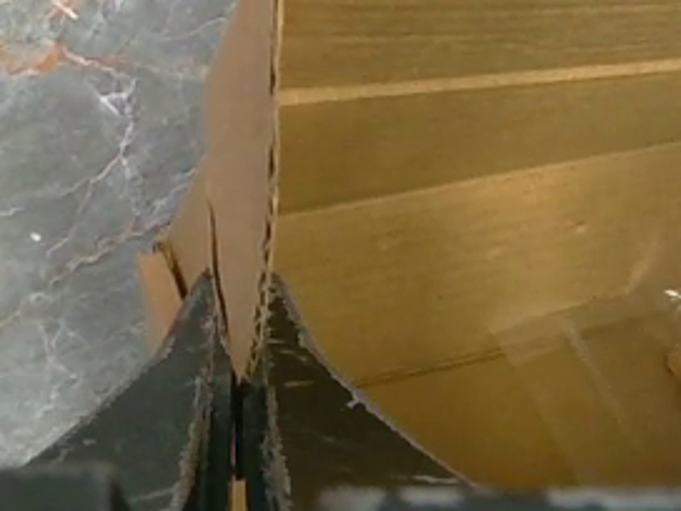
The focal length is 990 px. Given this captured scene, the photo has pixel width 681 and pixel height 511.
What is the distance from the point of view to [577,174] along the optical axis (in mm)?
231

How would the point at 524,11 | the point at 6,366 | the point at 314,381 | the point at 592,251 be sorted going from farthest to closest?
1. the point at 592,251
2. the point at 6,366
3. the point at 524,11
4. the point at 314,381

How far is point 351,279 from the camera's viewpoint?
221 millimetres

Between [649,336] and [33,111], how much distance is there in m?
0.16

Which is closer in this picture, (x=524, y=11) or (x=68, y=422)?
(x=524, y=11)

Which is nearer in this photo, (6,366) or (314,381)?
(314,381)

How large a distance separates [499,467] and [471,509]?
202 mm

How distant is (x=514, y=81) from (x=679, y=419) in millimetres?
118

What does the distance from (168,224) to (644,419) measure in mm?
123

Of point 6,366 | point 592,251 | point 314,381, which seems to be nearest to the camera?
point 314,381

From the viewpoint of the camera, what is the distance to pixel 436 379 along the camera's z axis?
239mm

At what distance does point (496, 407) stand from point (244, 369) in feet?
0.45

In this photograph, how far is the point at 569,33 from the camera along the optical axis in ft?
0.48

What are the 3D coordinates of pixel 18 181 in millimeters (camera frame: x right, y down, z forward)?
(-77, -18, 229)

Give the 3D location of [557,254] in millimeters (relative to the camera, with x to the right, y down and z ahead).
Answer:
(52, -1, 242)

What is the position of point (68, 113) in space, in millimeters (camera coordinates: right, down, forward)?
(-67, -35, 235)

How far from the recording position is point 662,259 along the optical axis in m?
0.26

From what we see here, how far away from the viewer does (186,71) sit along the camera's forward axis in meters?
0.24

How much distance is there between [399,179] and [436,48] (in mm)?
65

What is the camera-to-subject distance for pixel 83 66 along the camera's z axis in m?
0.24

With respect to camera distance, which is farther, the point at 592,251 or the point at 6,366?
the point at 592,251

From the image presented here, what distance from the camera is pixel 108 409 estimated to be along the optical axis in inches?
3.76

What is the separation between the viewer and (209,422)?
0.307 feet
